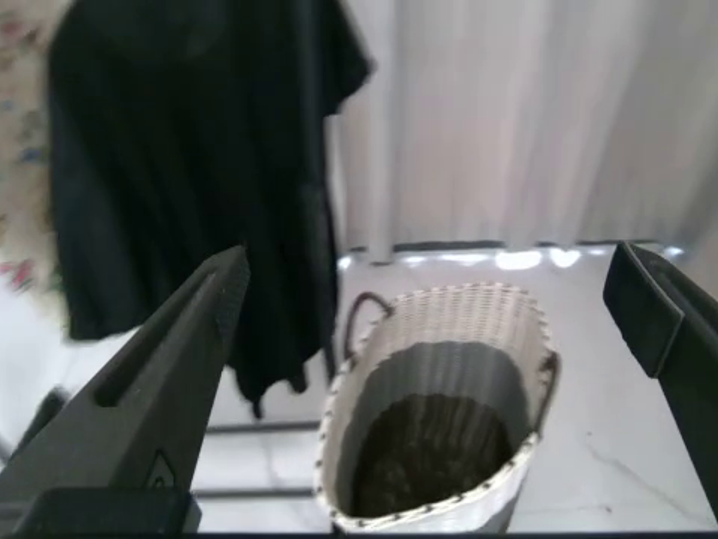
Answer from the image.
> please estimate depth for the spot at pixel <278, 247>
68.7 centimetres
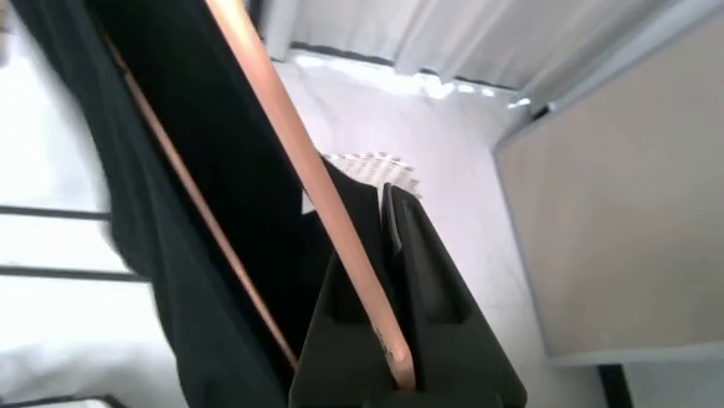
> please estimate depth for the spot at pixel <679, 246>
103.5 centimetres
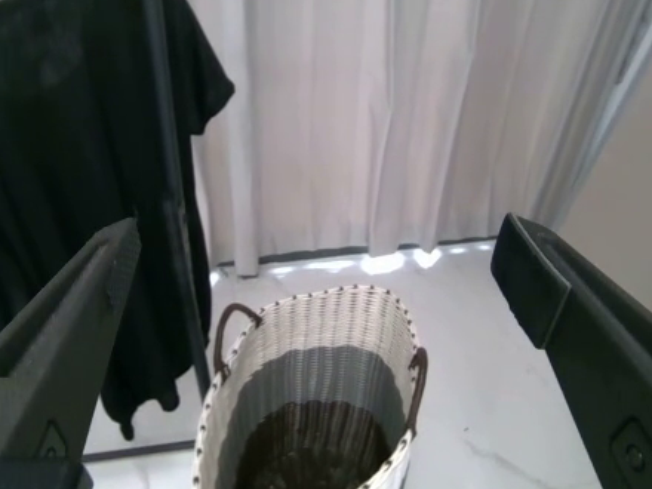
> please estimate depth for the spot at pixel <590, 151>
162.1 centimetres
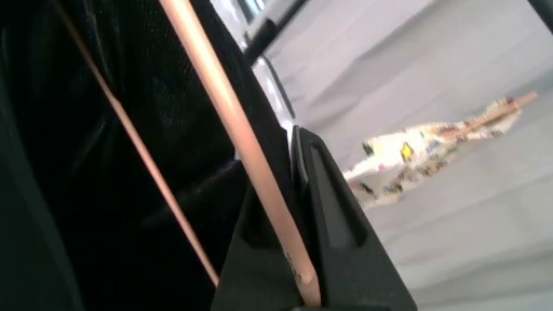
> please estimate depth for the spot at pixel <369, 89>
150.1 centimetres
